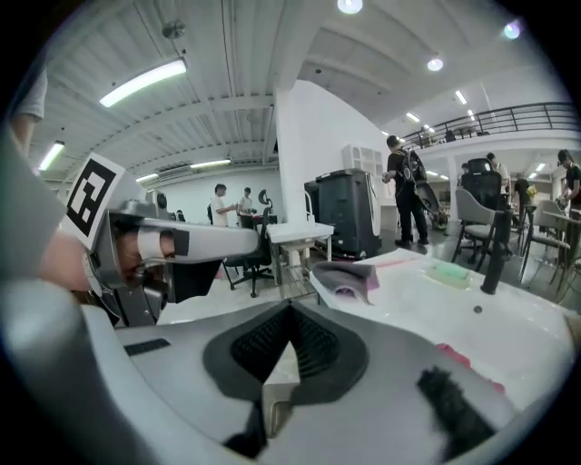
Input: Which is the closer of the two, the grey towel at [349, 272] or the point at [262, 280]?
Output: I'd say the grey towel at [349, 272].
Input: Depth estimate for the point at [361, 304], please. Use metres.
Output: It's roughly 0.24 metres from the lens.
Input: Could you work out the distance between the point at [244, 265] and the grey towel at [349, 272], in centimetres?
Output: Roughly 139 centimetres in a straight line.
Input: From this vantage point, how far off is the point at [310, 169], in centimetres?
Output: The point at [310, 169] sits about 232 centimetres away.
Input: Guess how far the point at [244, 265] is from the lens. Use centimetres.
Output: That's 149 centimetres.
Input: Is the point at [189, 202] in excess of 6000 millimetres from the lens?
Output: No
